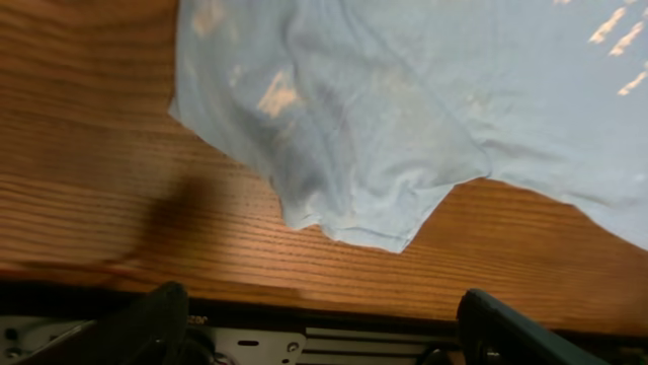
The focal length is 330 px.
In this image, how far are the gripper's fingertips from the grey garment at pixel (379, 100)? A rough figure will do. Use a full sentence. The straight-line distance between the gripper tips and the grey garment is 14 centimeters.
